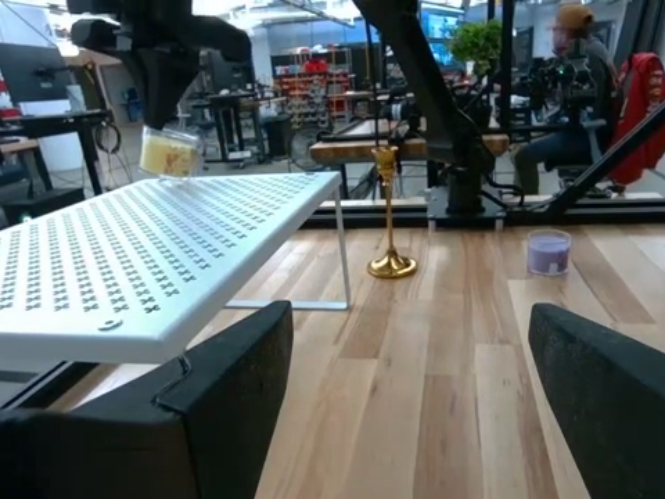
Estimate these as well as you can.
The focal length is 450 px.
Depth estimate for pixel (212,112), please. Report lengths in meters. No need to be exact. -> 4.34
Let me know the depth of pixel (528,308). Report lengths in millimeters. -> 496
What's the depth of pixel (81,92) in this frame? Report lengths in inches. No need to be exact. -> 147
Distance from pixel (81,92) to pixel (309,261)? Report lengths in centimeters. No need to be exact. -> 383
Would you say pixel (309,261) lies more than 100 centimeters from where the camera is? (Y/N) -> N
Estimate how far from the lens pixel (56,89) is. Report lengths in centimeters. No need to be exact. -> 360
